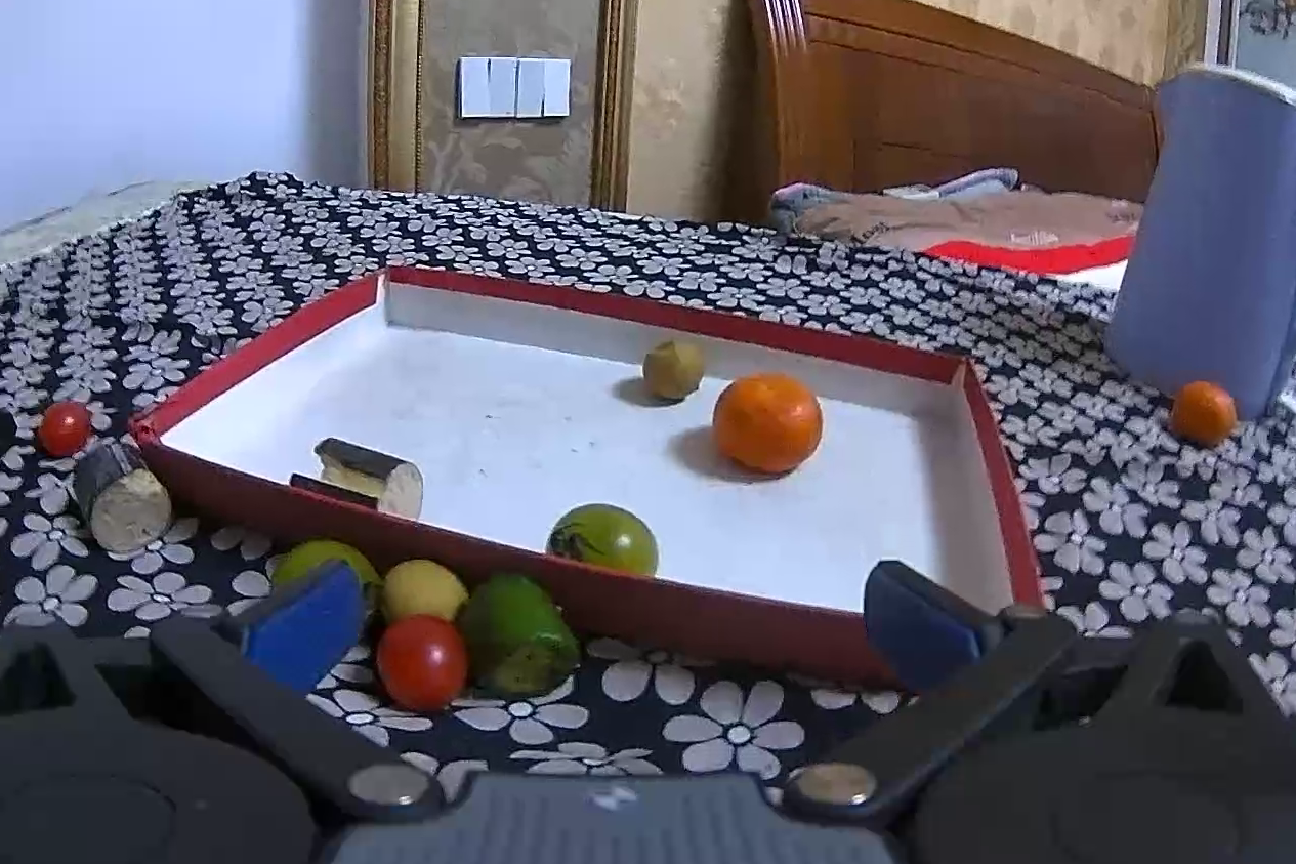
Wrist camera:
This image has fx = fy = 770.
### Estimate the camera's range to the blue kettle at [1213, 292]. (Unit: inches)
15.6 in

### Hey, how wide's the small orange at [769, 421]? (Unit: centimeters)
4.4 cm

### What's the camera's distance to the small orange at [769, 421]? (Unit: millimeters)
297 mm

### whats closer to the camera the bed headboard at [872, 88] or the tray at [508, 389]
the tray

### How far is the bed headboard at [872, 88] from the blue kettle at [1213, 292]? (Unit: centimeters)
106.3 cm

